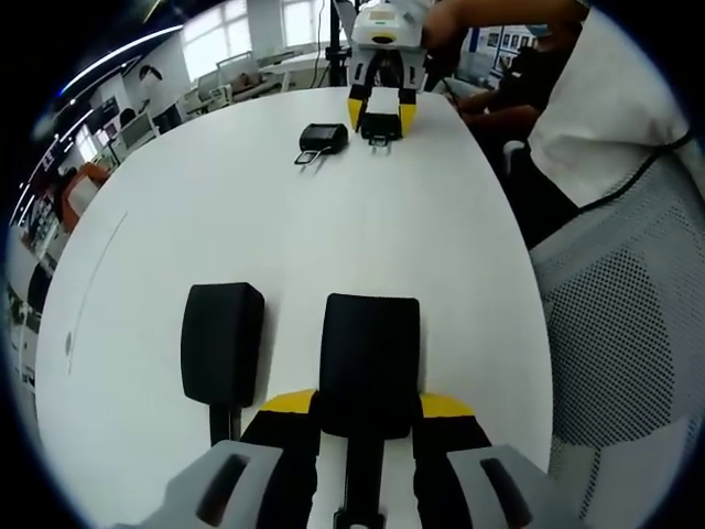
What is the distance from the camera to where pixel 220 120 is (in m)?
0.358

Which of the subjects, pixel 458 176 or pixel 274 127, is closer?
pixel 458 176

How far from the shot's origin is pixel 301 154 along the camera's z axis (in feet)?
0.763

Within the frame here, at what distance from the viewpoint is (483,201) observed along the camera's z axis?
0.668 ft

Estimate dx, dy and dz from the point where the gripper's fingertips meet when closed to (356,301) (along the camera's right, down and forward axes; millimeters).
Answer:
(-7, -48, 7)

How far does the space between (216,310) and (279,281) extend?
52 millimetres

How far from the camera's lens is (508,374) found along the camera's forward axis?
126mm

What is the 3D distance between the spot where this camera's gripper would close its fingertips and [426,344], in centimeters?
4.8

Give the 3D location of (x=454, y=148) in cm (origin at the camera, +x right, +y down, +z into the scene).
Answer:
(12.1, -17.7, 25.5)

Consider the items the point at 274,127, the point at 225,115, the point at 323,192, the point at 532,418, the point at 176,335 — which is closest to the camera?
the point at 532,418

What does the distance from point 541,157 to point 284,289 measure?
1.011ft

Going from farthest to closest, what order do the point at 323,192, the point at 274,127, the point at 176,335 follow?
the point at 274,127 > the point at 323,192 > the point at 176,335

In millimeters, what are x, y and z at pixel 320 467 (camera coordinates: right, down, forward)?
(-25, 107, 102)

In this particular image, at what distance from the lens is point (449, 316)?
14.8cm

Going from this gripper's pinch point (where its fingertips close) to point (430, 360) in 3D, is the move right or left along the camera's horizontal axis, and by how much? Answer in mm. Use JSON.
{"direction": "right", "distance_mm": 38}

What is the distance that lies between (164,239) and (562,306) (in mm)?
393

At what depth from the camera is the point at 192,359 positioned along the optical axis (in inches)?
4.19

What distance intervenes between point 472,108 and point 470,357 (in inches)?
38.38

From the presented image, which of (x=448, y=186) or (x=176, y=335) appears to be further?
(x=448, y=186)

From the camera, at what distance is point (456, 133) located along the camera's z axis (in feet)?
0.918

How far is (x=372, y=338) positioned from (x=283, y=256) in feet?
0.333

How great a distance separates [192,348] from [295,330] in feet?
0.229

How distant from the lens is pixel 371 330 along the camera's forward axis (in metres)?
0.110

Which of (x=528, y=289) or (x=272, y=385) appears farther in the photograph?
(x=528, y=289)

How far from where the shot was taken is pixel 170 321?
0.142 m

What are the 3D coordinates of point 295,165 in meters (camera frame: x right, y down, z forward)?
(-0.075, -0.130, 0.229)

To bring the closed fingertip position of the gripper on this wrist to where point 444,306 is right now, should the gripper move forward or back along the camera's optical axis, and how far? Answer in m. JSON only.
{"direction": "forward", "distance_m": 0.035}
